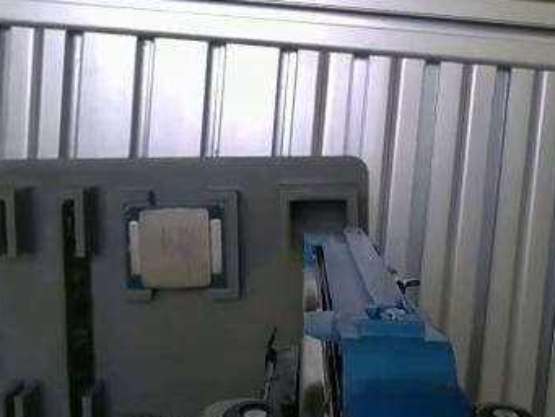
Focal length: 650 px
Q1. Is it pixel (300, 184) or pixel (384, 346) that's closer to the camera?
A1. Pixel (384, 346).

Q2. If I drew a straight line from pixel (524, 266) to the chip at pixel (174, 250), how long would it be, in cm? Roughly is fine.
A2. 19 cm.

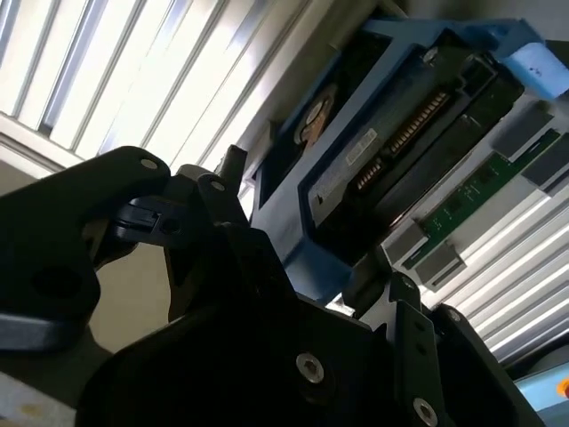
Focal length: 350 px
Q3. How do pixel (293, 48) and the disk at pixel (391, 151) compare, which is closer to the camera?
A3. The disk at pixel (391, 151).

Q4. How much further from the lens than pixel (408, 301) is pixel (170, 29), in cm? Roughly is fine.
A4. 10 cm.

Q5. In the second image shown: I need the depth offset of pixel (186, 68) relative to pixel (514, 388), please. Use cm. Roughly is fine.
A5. 14 cm.

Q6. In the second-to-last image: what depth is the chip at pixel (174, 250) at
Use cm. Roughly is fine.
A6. 34 cm.

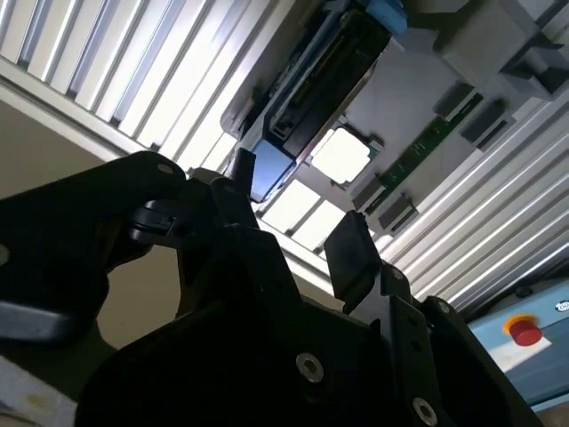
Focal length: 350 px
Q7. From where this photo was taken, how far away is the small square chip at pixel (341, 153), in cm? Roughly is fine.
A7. 31 cm.

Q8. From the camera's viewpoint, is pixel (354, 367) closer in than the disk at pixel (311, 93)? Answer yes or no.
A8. Yes.

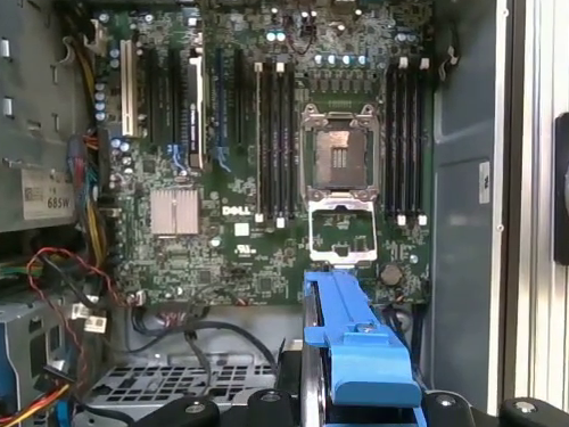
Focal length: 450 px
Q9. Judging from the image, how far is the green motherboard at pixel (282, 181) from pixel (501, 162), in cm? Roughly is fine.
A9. 20 cm.

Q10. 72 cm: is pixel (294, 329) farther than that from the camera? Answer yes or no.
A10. No.

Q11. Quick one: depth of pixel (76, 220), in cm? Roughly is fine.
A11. 42 cm.

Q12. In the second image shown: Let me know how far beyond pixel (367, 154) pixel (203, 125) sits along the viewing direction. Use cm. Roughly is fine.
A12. 15 cm.

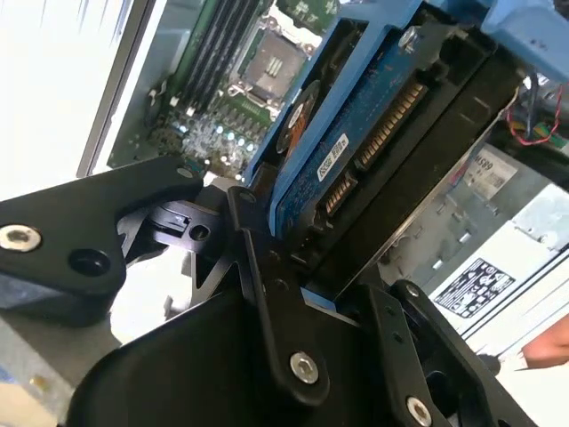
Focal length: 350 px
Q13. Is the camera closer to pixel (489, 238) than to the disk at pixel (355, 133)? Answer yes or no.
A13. No.

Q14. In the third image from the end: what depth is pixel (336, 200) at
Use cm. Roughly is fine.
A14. 34 cm.

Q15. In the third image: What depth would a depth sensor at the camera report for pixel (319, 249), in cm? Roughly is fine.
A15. 39 cm.

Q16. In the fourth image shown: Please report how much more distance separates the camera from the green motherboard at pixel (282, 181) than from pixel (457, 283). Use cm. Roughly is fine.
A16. 6 cm.

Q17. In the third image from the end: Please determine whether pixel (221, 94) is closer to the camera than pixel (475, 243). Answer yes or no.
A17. Yes.

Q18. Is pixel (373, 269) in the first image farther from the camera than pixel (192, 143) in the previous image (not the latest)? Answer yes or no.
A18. No.

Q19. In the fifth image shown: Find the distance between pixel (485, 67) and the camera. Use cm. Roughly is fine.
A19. 8 cm.

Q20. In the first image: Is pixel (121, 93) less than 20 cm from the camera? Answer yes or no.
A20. No.

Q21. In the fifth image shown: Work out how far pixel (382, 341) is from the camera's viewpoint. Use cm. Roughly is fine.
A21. 8 cm.

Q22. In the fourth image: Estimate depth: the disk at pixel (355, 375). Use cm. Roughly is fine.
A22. 9 cm.

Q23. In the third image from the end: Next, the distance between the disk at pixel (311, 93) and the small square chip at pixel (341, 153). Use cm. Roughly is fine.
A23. 16 cm.

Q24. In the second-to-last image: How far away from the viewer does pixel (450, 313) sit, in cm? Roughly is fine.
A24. 40 cm.

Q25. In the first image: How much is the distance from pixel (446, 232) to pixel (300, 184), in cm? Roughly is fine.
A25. 9 cm.

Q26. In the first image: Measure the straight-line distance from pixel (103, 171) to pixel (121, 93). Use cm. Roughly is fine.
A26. 4 cm.

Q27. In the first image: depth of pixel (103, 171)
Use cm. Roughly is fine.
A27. 35 cm.

